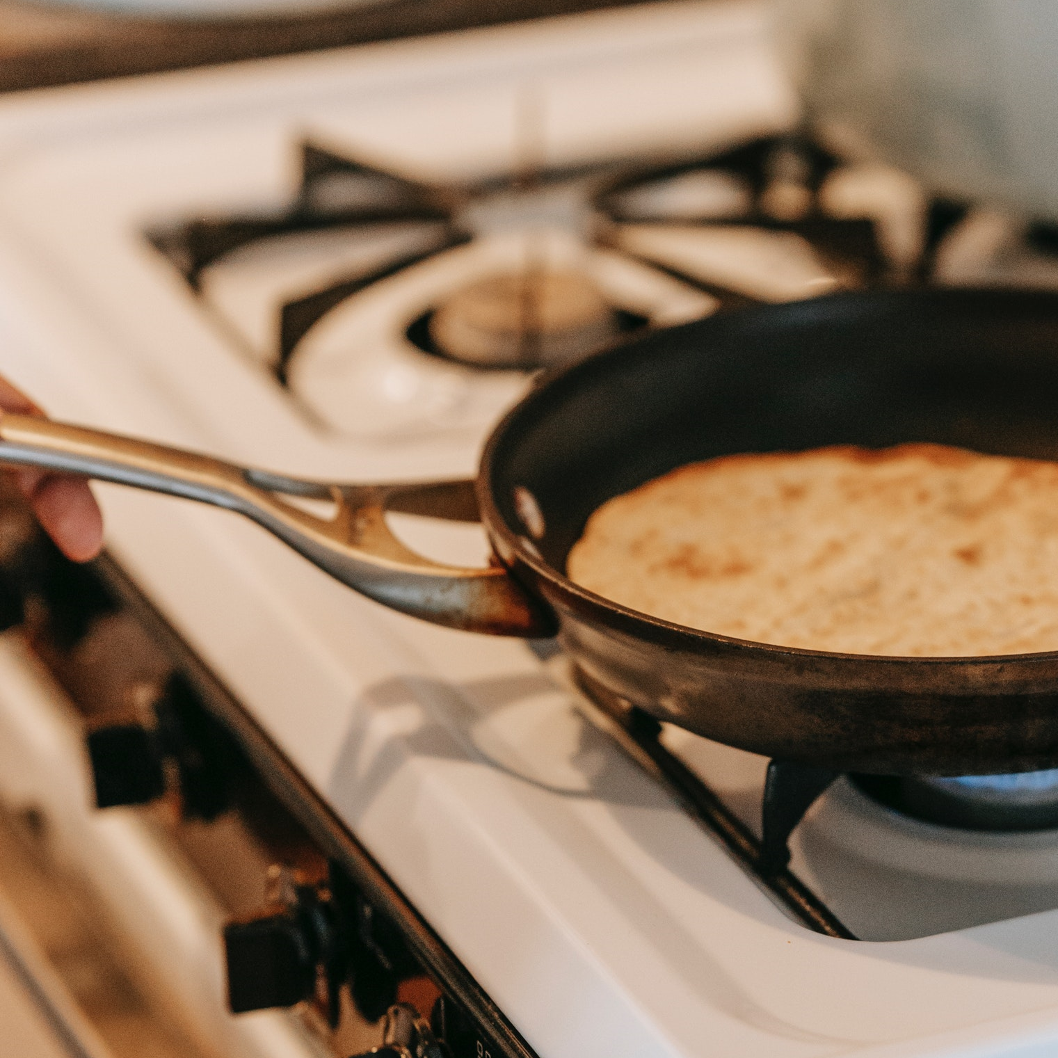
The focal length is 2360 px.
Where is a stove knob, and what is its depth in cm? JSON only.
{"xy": [287, 951], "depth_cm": 62.2}
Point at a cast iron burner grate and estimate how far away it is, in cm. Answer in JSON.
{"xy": [516, 206], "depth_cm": 93.5}
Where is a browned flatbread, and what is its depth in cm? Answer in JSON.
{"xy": [894, 552], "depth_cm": 65.2}
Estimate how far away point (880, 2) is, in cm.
81.4
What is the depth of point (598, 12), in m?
1.225
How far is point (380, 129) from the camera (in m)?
1.067
